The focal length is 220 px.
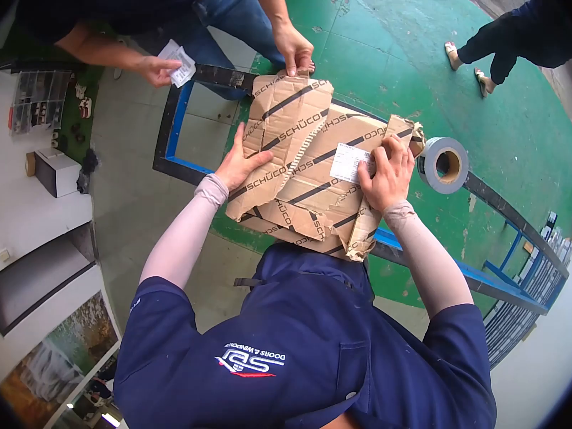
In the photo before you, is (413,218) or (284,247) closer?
(413,218)

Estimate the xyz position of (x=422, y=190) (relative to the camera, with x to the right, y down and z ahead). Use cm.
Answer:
(88.7, -15.1, 122.0)

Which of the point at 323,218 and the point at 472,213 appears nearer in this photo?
the point at 323,218

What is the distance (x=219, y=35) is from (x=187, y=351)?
4.986 feet

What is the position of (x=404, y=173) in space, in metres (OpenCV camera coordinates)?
(0.244, -0.082, 0.399)

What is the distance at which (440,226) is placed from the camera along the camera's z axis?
1.26 m

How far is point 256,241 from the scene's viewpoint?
1579mm

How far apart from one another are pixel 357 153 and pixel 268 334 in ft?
1.25

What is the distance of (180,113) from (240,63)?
856 millimetres

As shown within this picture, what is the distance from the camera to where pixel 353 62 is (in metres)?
1.04

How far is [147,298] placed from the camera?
255mm

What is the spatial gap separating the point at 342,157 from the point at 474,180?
17.17 inches

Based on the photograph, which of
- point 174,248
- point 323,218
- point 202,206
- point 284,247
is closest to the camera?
point 174,248

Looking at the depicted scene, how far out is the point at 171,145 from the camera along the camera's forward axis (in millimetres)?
597

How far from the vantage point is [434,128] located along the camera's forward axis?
1.09 metres

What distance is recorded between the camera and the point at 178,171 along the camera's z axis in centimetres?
59.5

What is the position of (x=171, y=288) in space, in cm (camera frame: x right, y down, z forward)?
(-17.5, 11.5, 28.9)

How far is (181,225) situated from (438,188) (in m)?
0.58

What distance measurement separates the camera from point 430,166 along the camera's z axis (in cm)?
43.5

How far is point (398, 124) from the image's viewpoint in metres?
0.39

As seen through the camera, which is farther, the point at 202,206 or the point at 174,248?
the point at 202,206

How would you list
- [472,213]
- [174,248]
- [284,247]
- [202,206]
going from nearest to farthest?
[174,248], [202,206], [284,247], [472,213]

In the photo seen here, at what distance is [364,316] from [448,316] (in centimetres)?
13.9
